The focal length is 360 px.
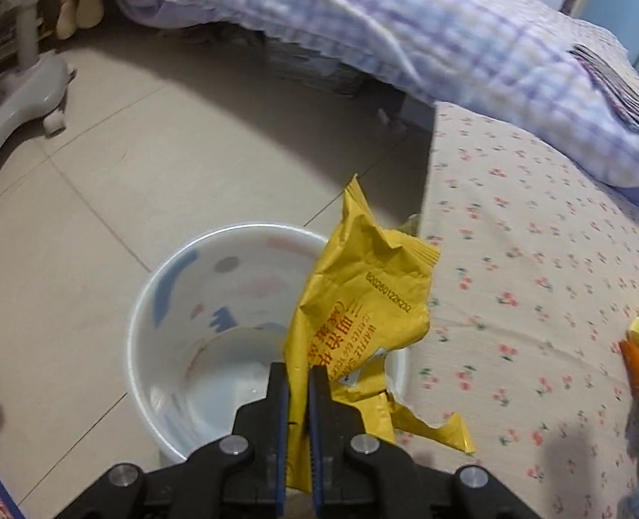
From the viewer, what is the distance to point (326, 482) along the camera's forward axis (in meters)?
0.062

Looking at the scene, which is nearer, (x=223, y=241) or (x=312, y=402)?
(x=312, y=402)

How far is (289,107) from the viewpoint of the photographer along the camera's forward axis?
845mm

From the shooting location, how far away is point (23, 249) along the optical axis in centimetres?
51.6

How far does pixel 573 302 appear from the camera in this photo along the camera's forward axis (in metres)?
0.266

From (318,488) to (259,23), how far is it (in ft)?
2.558

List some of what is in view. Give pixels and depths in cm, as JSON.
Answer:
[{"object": "snack wrapper", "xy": [365, 322], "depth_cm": 13.0}, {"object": "tablecloth", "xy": [542, 283], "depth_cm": 26.8}]

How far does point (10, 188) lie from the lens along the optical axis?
22.82 inches

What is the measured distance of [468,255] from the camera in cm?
27.6

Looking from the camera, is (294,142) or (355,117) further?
(355,117)

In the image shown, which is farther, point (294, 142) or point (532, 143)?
point (294, 142)

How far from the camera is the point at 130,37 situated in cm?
98.3

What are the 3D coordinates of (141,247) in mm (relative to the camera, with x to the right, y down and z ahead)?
(-310, -26, 569)

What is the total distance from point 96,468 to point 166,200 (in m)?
0.489

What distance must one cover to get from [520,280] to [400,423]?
0.633ft

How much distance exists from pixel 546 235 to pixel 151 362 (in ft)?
1.199

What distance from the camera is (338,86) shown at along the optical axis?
88.5 centimetres

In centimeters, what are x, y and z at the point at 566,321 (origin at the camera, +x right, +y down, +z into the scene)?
(21.6, 4.9, 25.3)
